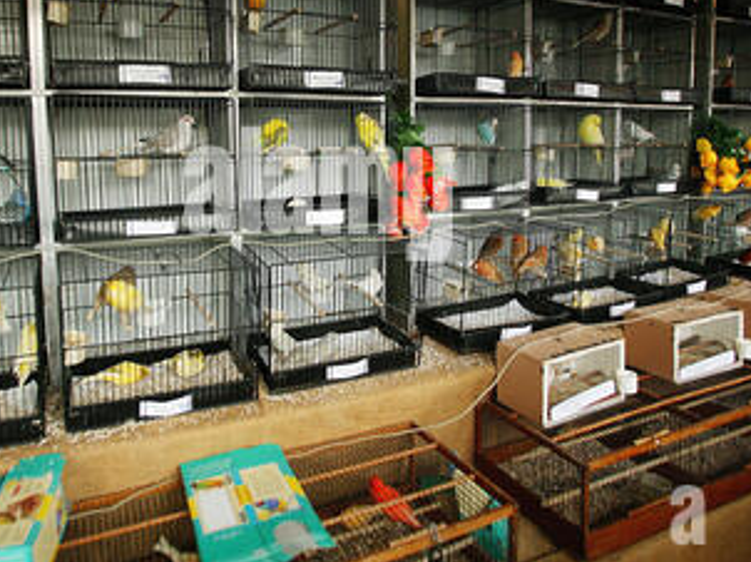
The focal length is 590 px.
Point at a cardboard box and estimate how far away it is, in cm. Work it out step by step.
Pixel: (563, 371)
Edges: (498, 384), (622, 361)
Size in pixels = √((622 − 498)² + (384 − 361)²) = 126 px
Actual size ≈ 22.1 cm
Depth = focal length × actual size ÷ size in pixels = 590 × 22.1 ÷ 126 = 103.5 cm
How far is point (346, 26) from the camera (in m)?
1.43
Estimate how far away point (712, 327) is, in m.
1.15
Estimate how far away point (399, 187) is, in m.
1.25
